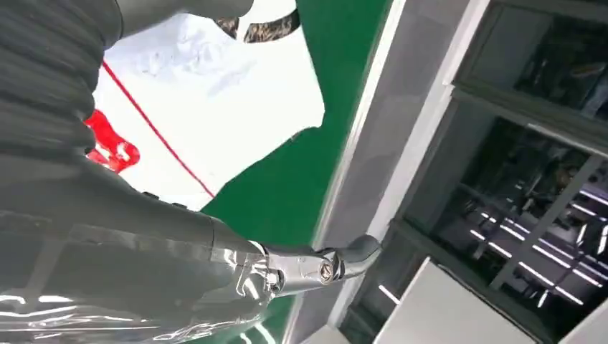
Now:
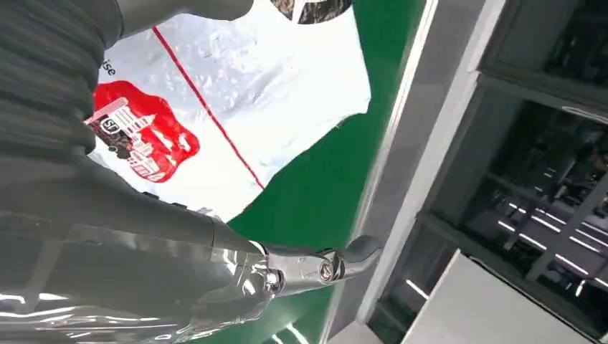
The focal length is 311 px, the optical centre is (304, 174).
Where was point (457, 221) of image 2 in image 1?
[428, 230]
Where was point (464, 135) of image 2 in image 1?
[438, 146]
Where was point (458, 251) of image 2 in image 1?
[427, 258]
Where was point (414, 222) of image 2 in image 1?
[387, 229]
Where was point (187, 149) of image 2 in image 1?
[126, 159]
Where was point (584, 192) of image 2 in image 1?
[549, 204]
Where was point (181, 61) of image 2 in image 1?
[119, 75]
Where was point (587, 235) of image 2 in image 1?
[549, 244]
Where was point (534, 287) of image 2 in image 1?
[497, 295]
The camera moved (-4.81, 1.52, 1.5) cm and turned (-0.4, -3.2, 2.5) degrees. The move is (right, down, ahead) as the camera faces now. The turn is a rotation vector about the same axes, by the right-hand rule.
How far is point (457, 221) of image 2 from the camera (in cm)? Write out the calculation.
In image 1: (428, 230)
Lens distortion: small
Corrected for the turn = (428, 230) rotated by (0.4, 3.2, -2.5) degrees = (451, 223)
Shift in x = 451 - 457 = -6 px, too small to triangulate
Estimated depth ~ 289.5 cm
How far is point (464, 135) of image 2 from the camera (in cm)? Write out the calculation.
In image 1: (438, 146)
Lens distortion: small
Corrected for the turn = (438, 146) rotated by (0.4, 3.2, -2.5) degrees = (458, 137)
Shift in x = 458 - 464 = -6 px, too small to triangulate
Estimated depth ~ 266.0 cm
